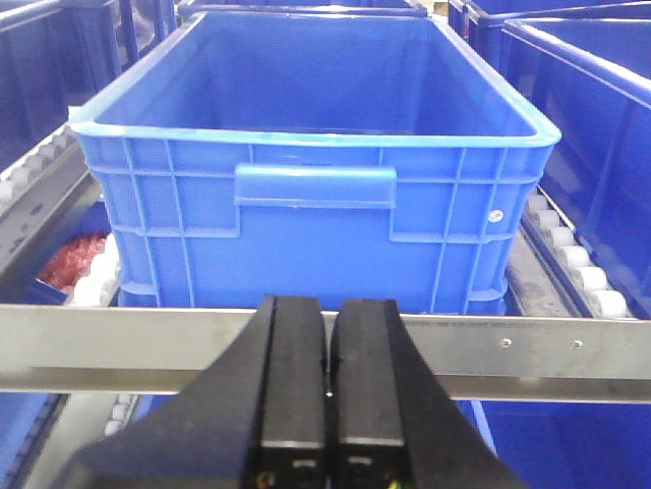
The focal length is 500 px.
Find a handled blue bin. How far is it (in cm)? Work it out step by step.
Position in the image: (314, 173)
Opposite edges: (86, 156), (542, 166)
Apparent size = sqrt((542 - 86)^2 + (166 - 156)^2) = 456 px
True size ≈ 30.2 cm
Depth = focal length * true size / apparent size = 500 * 30.2 / 456 = 33.1 cm
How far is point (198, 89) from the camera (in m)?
0.63
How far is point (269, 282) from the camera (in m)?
0.39
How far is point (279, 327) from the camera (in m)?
0.11
